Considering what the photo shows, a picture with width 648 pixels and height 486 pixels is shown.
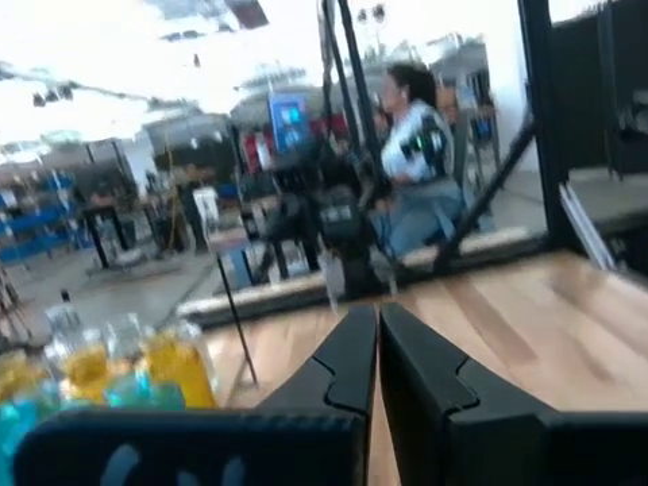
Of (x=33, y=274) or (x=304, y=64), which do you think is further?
(x=33, y=274)

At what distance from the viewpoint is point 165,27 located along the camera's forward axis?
4446 mm

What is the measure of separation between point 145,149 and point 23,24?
1551mm

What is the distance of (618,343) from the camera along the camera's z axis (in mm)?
457

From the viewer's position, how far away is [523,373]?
451 millimetres

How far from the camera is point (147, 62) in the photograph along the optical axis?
4.531 m

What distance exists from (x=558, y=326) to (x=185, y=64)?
477.5 centimetres

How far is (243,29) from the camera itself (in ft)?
14.652

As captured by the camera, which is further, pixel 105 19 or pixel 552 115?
pixel 105 19

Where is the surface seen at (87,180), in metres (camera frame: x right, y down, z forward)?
(-2.546, -0.674, 4.785)

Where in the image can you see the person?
(419, 151)

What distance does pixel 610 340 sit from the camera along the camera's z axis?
46.4 cm

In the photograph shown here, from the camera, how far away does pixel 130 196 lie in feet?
15.918

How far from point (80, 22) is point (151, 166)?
1516 millimetres

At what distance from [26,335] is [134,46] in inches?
115.22

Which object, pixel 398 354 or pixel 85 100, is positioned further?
pixel 85 100

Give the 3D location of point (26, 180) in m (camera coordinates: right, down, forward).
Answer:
(-3.149, -0.664, 4.719)

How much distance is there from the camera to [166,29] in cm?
445.1
